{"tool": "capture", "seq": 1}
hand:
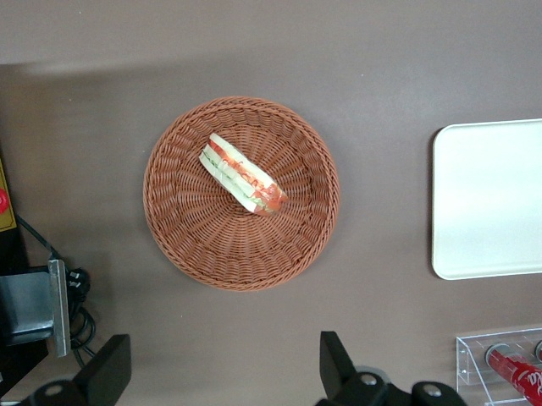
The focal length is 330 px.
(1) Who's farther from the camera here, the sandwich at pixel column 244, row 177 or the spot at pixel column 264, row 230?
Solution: spot at pixel column 264, row 230
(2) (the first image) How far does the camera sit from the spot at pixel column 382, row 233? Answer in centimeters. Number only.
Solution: 56.3
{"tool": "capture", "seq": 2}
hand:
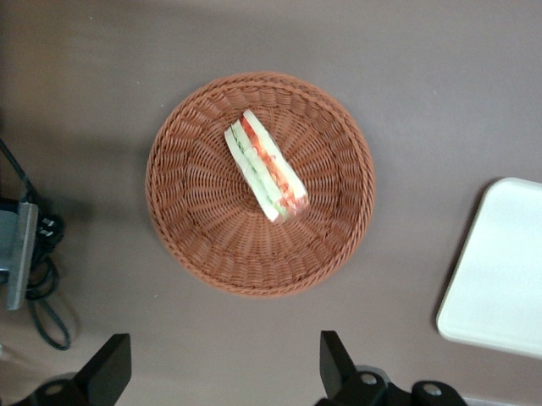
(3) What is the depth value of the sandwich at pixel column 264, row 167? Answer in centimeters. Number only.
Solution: 37.1
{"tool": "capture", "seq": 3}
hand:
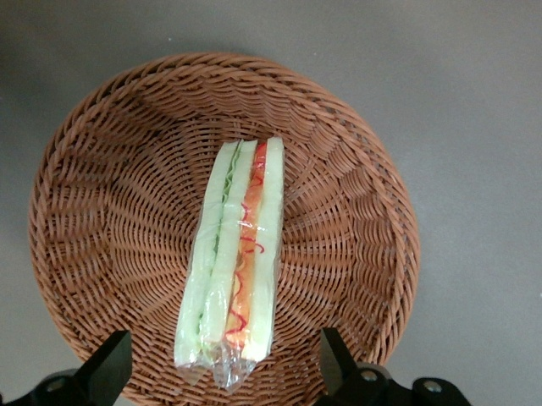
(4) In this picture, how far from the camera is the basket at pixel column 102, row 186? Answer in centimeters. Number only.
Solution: 27.6
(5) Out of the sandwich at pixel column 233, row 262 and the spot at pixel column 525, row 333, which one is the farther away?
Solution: spot at pixel column 525, row 333
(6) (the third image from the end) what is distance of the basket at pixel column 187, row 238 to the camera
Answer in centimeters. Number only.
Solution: 53.3
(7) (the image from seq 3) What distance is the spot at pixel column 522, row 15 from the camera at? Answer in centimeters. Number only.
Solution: 23.1
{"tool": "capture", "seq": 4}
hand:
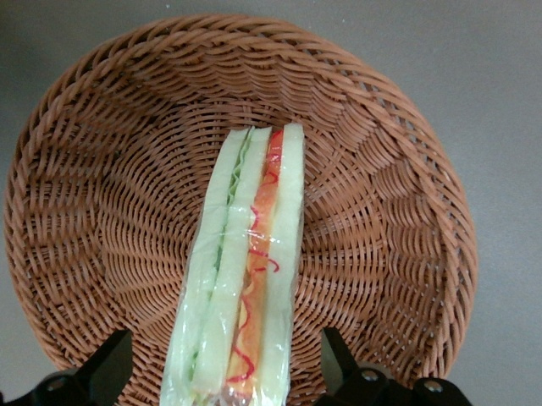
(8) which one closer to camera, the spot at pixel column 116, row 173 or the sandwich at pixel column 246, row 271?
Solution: sandwich at pixel column 246, row 271
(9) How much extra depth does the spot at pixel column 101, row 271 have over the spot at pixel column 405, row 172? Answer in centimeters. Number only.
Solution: 8.7
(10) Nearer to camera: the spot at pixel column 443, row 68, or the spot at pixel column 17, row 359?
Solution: spot at pixel column 443, row 68
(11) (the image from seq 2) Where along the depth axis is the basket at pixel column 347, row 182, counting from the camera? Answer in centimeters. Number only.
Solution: 44.7
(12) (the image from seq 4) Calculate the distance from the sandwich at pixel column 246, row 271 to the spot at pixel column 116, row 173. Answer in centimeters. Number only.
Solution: 14.6
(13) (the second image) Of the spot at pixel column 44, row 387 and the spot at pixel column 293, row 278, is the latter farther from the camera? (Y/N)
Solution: Y
